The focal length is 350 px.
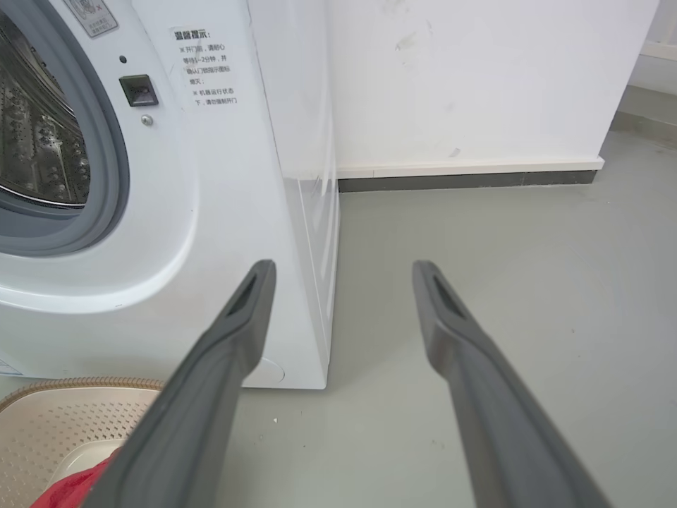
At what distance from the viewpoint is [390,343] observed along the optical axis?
0.622 m

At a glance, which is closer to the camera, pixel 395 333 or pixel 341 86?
pixel 395 333

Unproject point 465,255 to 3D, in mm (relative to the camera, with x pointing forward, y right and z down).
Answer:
(765, 275, 2)

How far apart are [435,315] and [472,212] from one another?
0.841 metres

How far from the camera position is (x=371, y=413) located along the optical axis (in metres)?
0.538

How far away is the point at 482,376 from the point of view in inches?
2.98

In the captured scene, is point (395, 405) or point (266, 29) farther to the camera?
point (395, 405)

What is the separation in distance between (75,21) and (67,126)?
1.658 feet

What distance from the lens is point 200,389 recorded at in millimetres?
68

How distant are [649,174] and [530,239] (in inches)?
18.44

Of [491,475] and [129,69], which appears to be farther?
[129,69]

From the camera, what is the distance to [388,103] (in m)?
0.805

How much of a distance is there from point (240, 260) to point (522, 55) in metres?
0.741

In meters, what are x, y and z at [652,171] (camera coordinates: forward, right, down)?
(0.926, 0.859, -0.225)

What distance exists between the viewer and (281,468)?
1.611 ft

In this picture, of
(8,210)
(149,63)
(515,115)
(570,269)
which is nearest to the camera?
(149,63)

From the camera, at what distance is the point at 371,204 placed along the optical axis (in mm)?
931

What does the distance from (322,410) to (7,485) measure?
0.429 m

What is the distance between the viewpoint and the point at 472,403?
7.3 centimetres

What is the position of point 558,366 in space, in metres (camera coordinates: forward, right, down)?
(0.567, 0.359, 0.184)

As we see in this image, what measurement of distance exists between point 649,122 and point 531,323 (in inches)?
34.96

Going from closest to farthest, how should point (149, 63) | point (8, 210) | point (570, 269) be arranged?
point (149, 63), point (8, 210), point (570, 269)

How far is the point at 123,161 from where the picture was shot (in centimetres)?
29.8
